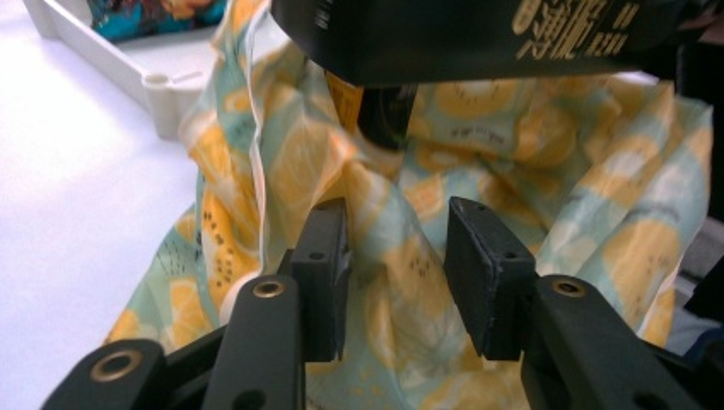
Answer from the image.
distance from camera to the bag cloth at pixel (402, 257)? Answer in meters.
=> 0.094 m
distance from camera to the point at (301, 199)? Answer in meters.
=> 0.110 m
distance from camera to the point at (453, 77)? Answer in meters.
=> 0.091 m
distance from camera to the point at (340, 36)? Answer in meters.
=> 0.079 m
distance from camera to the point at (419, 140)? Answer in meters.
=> 0.235 m
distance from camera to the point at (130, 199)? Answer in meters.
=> 0.196 m
